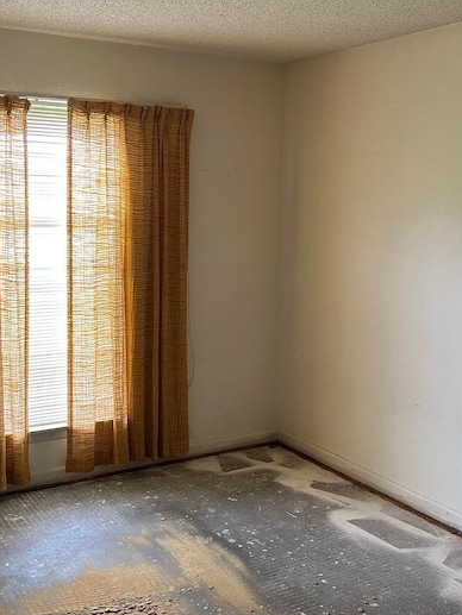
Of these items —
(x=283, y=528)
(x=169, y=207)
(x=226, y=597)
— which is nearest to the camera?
(x=226, y=597)

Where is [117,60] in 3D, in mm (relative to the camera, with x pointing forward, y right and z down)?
(3735, -598, -1302)

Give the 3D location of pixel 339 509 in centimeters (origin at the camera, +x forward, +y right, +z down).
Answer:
(355, 54, 100)

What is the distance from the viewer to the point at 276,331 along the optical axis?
4.52 meters

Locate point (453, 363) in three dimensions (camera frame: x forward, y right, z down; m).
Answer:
(3.35, 1.03, 0.26)

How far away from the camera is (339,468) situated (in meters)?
4.06

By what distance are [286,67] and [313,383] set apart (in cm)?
192

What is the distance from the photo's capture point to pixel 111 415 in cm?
390

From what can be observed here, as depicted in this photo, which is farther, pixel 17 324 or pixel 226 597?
pixel 17 324

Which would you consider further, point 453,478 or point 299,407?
point 299,407

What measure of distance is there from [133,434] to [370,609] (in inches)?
68.3

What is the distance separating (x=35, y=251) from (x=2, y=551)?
4.75ft

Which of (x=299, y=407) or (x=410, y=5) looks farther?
(x=299, y=407)

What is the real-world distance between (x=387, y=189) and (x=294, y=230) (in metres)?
0.82

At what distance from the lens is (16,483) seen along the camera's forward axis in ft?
12.0

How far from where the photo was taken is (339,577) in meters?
2.90

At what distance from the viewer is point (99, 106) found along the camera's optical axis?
11.9 feet

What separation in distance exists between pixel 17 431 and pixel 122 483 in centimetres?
62

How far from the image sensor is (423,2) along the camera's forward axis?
289 cm

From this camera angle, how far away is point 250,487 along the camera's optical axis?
3812mm

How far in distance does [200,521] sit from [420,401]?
47.9 inches

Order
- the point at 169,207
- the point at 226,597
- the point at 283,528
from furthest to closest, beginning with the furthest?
1. the point at 169,207
2. the point at 283,528
3. the point at 226,597

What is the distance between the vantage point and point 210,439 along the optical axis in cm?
434
